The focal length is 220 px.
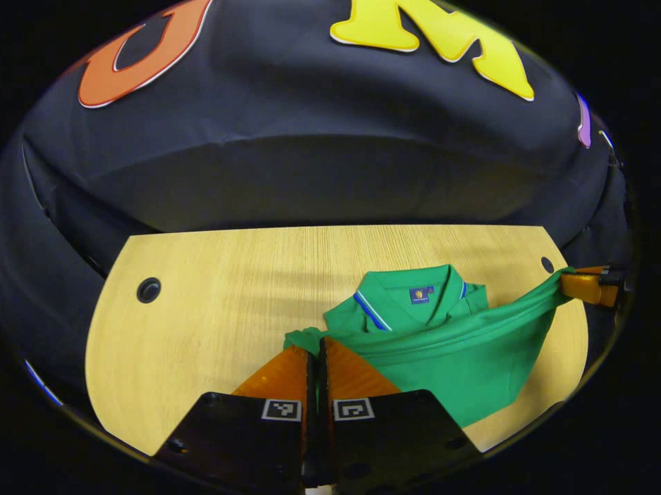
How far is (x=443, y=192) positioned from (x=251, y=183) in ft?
1.049

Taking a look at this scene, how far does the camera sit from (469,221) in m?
0.406

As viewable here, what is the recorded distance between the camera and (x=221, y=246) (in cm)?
35.9

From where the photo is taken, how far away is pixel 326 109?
228 millimetres

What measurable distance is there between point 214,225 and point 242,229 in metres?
0.058

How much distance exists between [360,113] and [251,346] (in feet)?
1.212

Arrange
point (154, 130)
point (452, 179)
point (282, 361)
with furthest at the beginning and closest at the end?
point (452, 179), point (154, 130), point (282, 361)

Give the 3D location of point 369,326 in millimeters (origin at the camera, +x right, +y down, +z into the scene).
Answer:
(51, 115, 261)

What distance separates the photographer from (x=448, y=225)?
1.316ft

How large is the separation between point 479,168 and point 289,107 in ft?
1.044

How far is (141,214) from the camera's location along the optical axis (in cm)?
32.3

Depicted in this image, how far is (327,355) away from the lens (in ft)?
0.377

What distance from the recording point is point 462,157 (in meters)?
0.281

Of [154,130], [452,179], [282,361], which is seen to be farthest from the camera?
[452,179]

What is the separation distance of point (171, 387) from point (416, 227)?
1.676 ft

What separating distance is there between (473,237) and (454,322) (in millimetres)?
241

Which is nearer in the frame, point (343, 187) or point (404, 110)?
point (404, 110)

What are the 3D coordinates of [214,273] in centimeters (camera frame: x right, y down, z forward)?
(-18.7, 4.7, 31.9)

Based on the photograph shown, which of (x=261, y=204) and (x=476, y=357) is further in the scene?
(x=261, y=204)

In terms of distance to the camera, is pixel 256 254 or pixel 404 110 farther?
pixel 256 254

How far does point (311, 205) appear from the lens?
360mm

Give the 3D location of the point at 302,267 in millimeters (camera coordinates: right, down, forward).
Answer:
(-43, 34, 334)

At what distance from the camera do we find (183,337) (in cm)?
24.0
